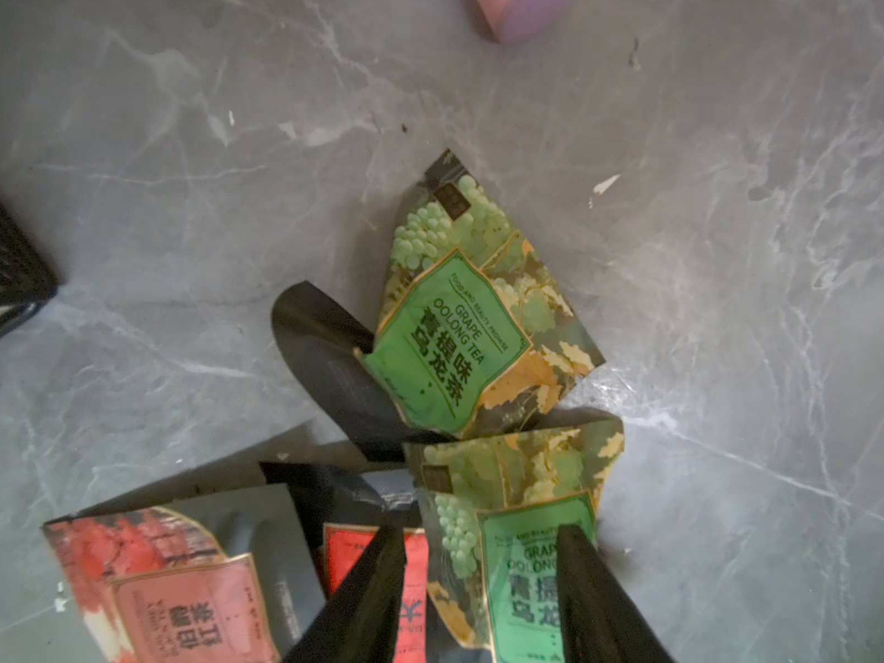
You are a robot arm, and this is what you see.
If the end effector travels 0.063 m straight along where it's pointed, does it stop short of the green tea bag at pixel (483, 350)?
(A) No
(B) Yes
A
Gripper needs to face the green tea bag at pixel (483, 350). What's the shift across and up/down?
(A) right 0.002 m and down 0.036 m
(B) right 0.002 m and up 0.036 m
B
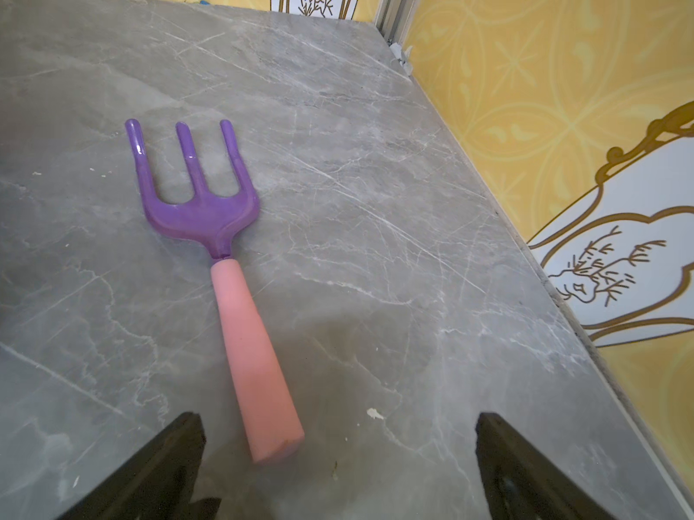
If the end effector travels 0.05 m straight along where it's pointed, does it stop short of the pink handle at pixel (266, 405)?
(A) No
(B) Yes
A
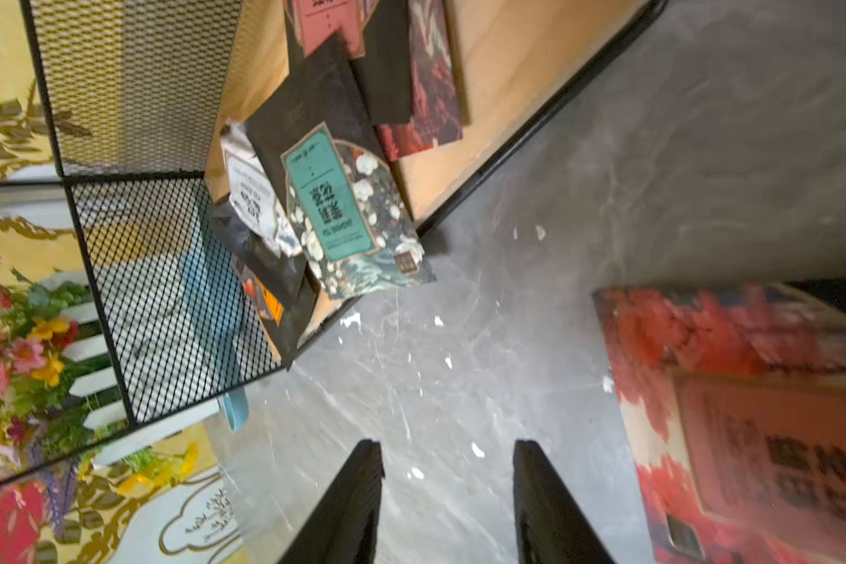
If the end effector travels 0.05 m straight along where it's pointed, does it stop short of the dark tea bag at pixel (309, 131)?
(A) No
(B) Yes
B
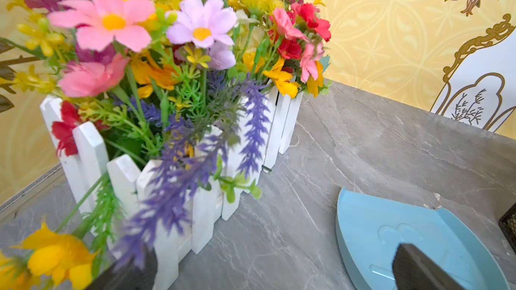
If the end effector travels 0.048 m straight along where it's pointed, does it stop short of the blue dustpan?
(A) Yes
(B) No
A
